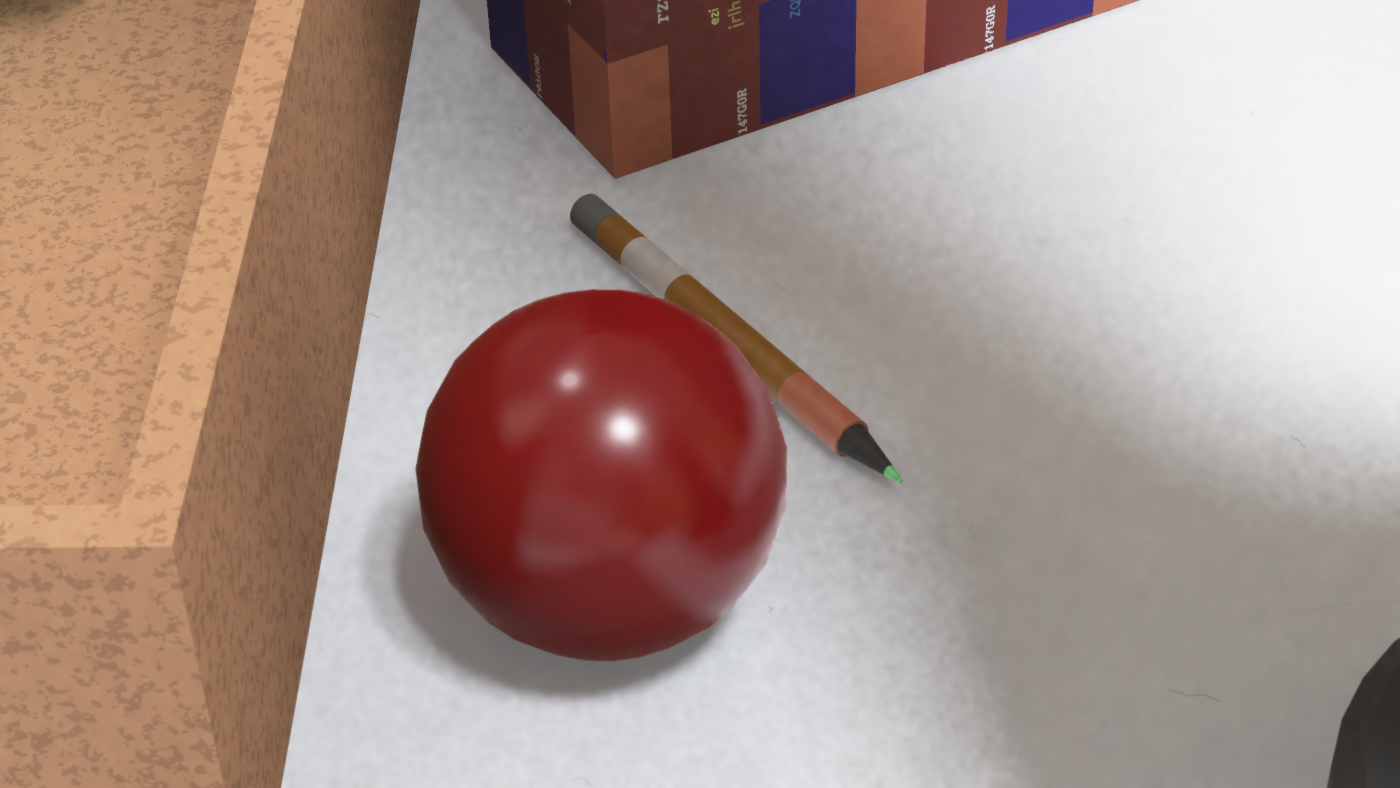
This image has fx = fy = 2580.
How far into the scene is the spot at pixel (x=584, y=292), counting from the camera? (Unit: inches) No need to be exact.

Approx. 15 inches.

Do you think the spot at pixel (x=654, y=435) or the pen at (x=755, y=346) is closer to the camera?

The spot at pixel (x=654, y=435).

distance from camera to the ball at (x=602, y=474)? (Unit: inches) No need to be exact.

Approx. 14 inches.

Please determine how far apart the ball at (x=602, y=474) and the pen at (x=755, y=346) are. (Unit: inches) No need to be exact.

Approx. 4 inches.

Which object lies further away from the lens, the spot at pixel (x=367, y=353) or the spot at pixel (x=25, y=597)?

The spot at pixel (x=367, y=353).

